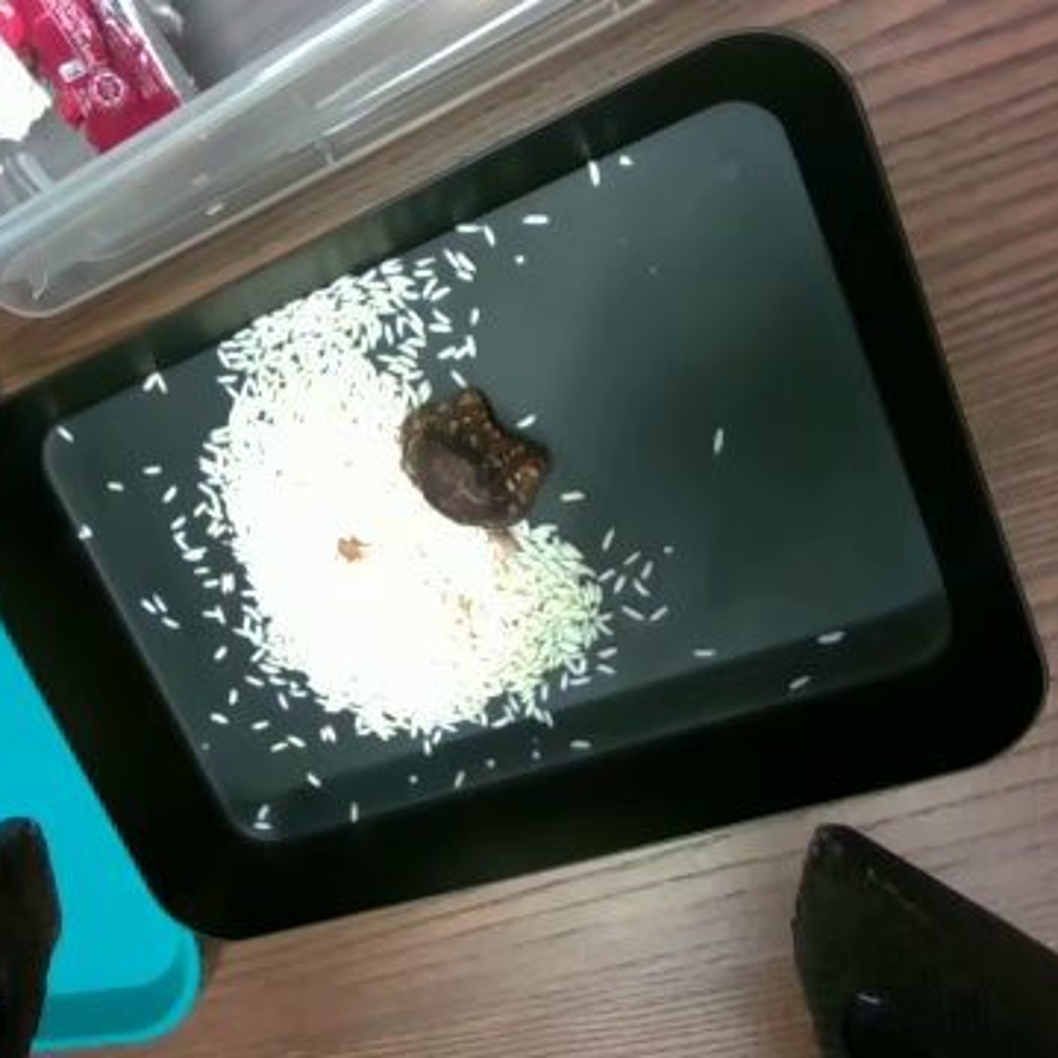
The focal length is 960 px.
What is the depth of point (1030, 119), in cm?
23.0
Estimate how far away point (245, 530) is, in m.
0.31
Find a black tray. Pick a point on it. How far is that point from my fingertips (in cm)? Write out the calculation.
Where the fingertips would meet: at (418, 875), depth ≈ 9.5 cm
Black tray: at (706, 307), depth ≈ 25.8 cm
Forward = object depth - fingertip depth = 25.8 - 9.5 = 16.3 cm
Right of the fingertips ≈ 7.8 cm
Down from the fingertips ≈ -9.4 cm
Distance = √(forward² + right² + down²) = √(16.3² + 7.8² + (-9.4)²) = 20.4 cm
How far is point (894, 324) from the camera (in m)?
0.23
